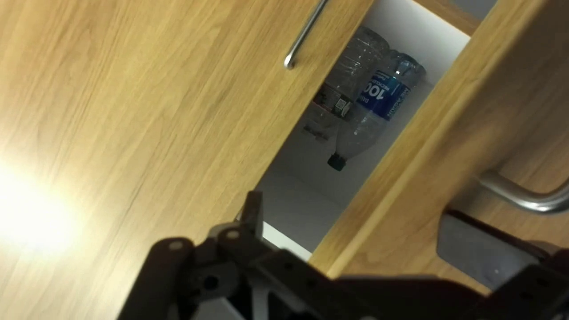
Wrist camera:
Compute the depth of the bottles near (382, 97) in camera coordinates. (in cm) 51.6
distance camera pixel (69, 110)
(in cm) 38.2
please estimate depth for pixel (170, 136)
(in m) 0.363
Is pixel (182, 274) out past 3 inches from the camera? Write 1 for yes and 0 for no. 1
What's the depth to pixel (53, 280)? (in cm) 41.9
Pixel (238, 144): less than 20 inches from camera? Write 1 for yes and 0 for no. 1
